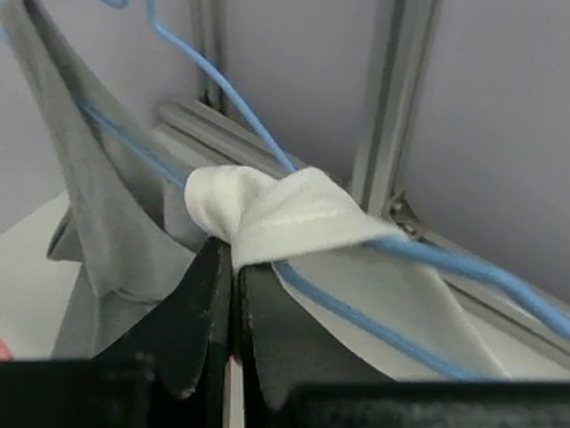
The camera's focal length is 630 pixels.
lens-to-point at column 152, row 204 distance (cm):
43.5
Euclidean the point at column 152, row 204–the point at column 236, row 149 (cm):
34.5
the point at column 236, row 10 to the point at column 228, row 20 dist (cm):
2.3
